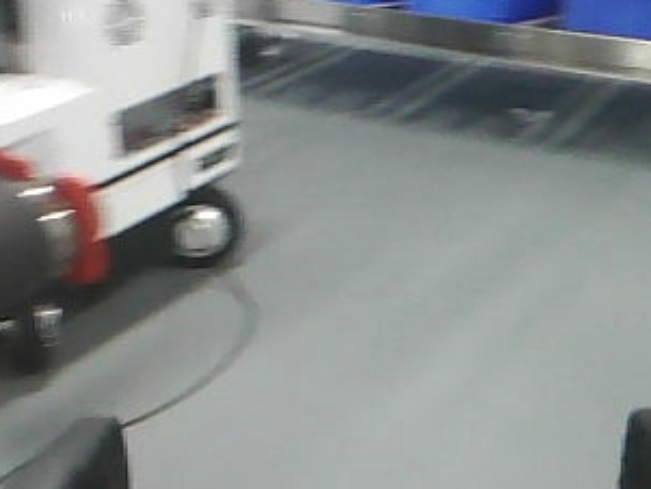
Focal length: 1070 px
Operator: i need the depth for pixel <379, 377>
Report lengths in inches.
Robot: Somewhere near 77.2 inches.
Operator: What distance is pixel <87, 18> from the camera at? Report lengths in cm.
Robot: Maybe 188.7 centimeters.
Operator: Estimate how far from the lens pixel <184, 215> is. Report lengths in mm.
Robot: About 2313 millimeters from the camera.
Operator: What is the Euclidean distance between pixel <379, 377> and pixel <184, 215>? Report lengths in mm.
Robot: 616 millimeters
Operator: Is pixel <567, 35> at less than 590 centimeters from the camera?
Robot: Yes
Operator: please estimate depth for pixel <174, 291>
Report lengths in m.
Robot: Approximately 2.286 meters.
